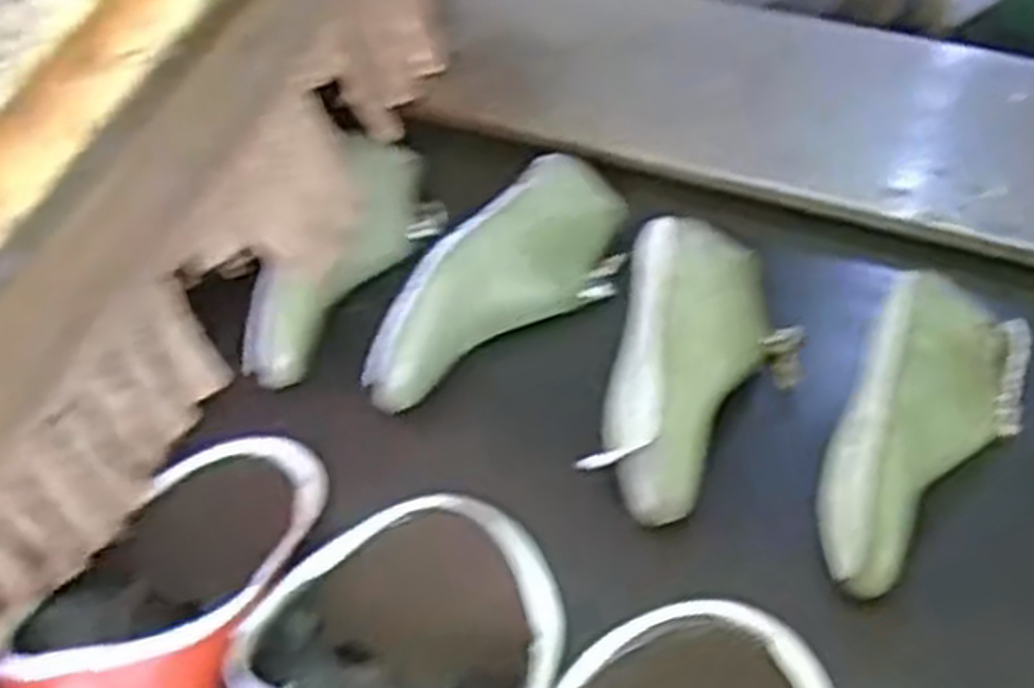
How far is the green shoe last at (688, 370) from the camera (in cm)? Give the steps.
Edges: (724, 231), (645, 526)
Actual size across the line of sight ≈ 22.0 cm
Size in pixels = sqrt((724 - 645)^2 + (526 - 231)^2) = 305 px
Focal length ≈ 1180 px
Depth = focal length * actual size / size in pixels = 1180 * 22.0 / 305 = 85.1 cm
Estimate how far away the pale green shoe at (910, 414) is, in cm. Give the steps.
Edges: (974, 296), (858, 599)
Actual size across the line of sight ≈ 22.3 cm
Size in pixels = sqrt((974 - 858)^2 + (599 - 296)^2) = 324 px
Depth = focal length * actual size / size in pixels = 1180 * 22.3 / 324 = 81.2 cm
